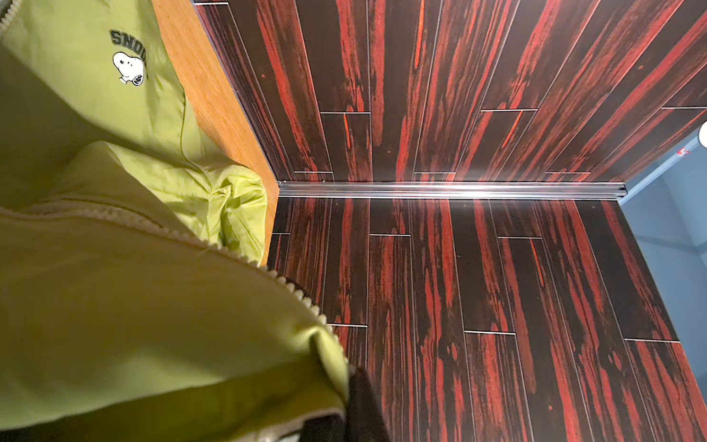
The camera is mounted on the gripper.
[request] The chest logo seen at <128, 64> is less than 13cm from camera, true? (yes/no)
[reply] No
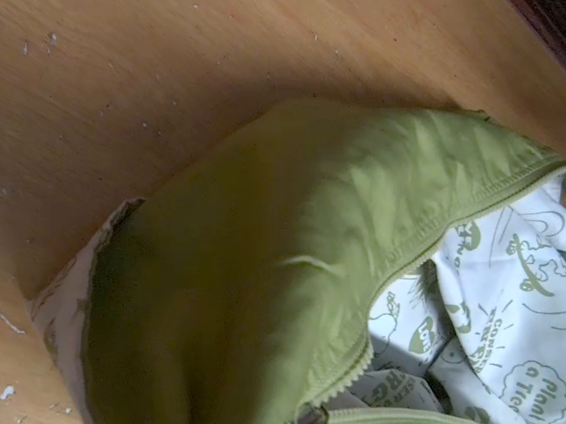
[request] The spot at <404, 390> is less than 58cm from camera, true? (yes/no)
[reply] Yes
